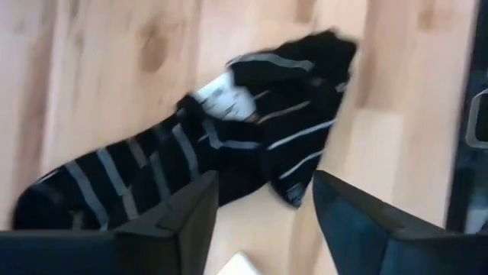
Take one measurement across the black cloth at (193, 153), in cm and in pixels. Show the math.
Actual span ~ 22.5 cm
Opposite edges: (16, 207), (336, 111)
Span in pixels = sqrt((336 - 16)**2 + (207 - 111)**2) = 334 px
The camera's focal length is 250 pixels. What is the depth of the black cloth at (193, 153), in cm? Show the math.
Depth = focal length * actual span / span in pixels = 250 * 22.5 / 334 = 16.8 cm
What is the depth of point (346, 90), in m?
0.189
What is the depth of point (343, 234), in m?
0.079
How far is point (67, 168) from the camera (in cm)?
16.5
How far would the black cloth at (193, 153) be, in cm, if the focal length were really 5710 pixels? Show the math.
Depth = focal length * actual span / span in pixels = 5710 * 22.5 / 334 = 384.7 cm
